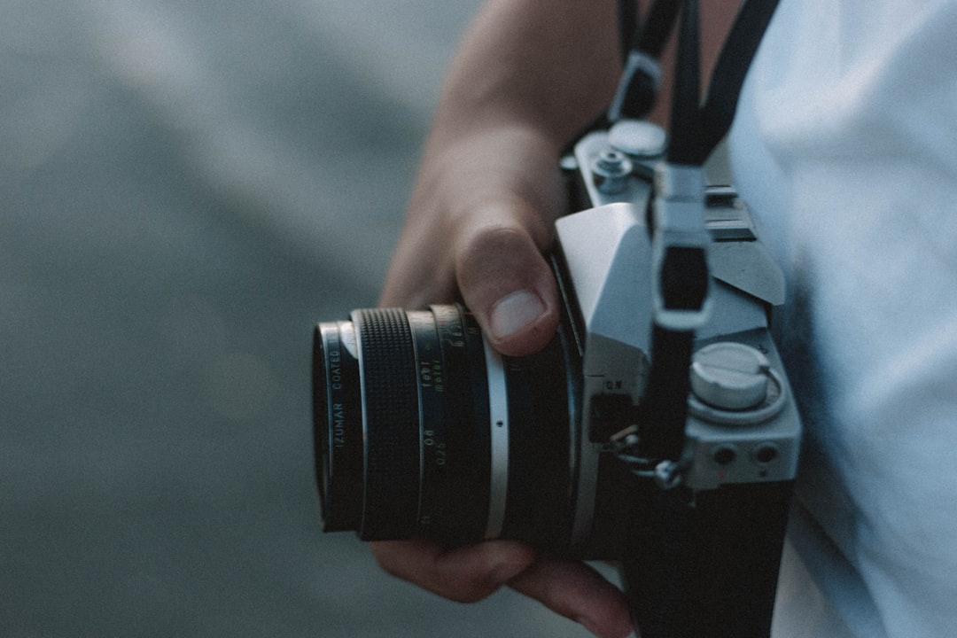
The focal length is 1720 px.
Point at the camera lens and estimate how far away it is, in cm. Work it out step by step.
Position in the image: (441, 430)
Opposite edges: (313, 385), (573, 476)
Size in pixels = sqrt((573 - 313)^2 + (476 - 385)^2) = 275 px
Real size: about 7.6 cm
Distance = focal length * real size / size in pixels = 1720 * 7.6 / 275 = 47.5 cm
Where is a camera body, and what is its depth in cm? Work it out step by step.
Position in the image: (624, 315)
Opposite edges: (584, 137), (758, 482)
Size in pixels = sqrt((758 - 584)^2 + (482 - 137)^2) = 386 px
Real size: about 9.9 cm
Distance = focal length * real size / size in pixels = 1720 * 9.9 / 386 = 44.1 cm
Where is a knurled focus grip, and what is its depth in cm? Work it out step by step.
Position in the image: (389, 424)
Opposite edges: (385, 309), (392, 539)
Size in pixels = sqrt((392 - 385)^2 + (539 - 309)^2) = 230 px
Real size: about 6.4 cm
Distance = focal length * real size / size in pixels = 1720 * 6.4 / 230 = 47.9 cm
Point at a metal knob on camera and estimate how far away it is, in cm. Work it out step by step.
Position in the image: (734, 385)
Opposite edges: (691, 369), (782, 404)
Size in pixels = sqrt((782 - 691)^2 + (404 - 369)^2) = 97 px
Real size: about 2.4 cm
Distance = focal length * real size / size in pixels = 1720 * 2.4 / 97 = 42.6 cm
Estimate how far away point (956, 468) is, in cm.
38.5
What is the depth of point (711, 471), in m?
0.42
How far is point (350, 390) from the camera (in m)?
0.48
